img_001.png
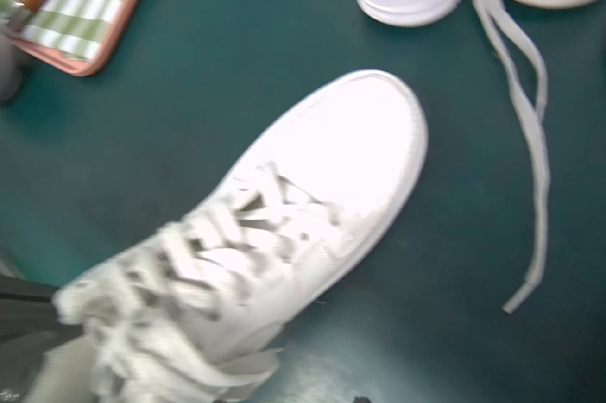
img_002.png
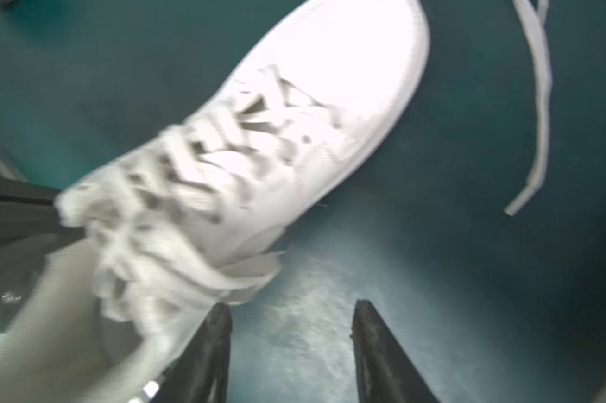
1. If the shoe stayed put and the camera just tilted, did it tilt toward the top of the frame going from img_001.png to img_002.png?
no
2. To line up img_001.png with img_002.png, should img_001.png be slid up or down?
up
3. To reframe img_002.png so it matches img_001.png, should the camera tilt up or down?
up
